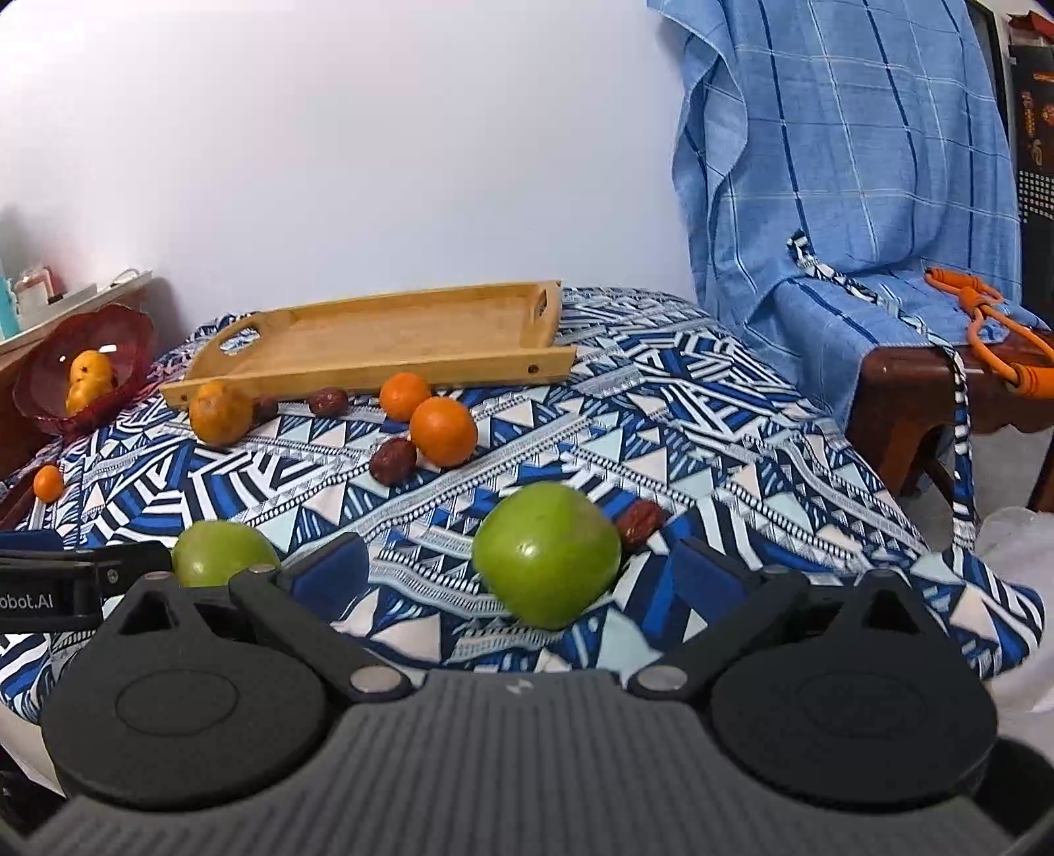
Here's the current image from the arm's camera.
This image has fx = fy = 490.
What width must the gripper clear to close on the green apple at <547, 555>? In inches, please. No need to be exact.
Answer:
Roughly 2 inches.
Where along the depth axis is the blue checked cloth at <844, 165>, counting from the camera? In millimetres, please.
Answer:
Roughly 516 millimetres.
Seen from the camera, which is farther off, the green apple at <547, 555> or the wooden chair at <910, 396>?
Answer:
The wooden chair.
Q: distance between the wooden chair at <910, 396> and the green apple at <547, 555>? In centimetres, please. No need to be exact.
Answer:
Roughly 36 centimetres.
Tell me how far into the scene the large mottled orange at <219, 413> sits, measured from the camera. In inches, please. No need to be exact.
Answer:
Roughly 12 inches.
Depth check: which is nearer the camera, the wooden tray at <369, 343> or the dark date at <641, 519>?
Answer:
The dark date.
